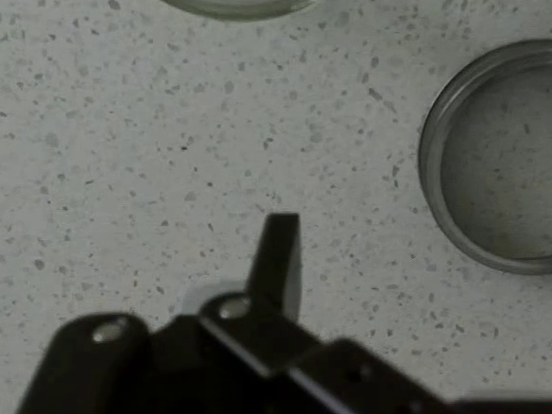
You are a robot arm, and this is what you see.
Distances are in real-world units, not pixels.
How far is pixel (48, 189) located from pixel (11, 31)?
About 6.0 centimeters.

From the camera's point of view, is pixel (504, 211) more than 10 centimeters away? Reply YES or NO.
YES.

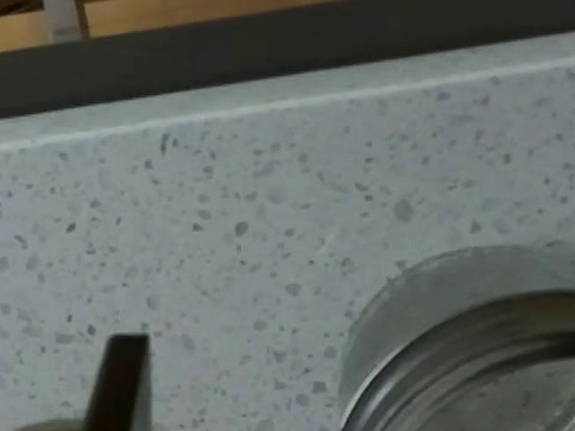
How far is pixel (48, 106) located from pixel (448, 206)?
About 11.1 centimeters.

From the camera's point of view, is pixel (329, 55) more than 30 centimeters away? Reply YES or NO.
NO.

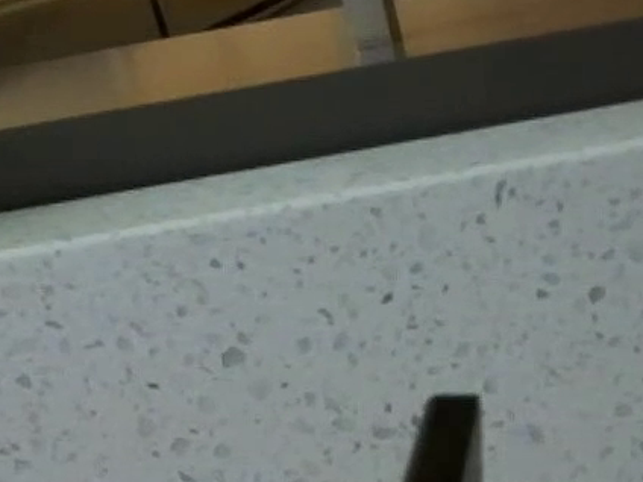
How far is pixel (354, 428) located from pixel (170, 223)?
About 5.8 centimeters.

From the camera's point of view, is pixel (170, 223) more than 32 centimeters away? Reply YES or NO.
NO.

